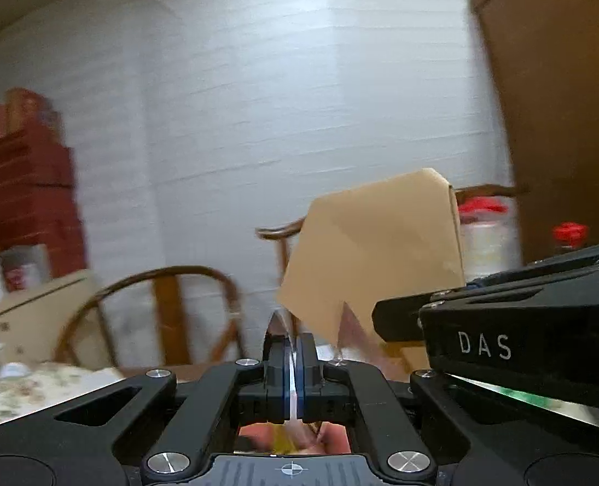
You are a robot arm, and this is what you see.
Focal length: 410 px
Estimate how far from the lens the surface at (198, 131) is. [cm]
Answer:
146.7 cm.
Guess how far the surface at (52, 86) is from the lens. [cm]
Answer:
145.2 cm.
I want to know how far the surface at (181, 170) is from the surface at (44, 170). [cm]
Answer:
53.7 cm.
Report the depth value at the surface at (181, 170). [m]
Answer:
1.495 m.
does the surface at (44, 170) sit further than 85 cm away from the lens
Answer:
Yes.
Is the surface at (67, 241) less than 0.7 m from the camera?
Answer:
No.
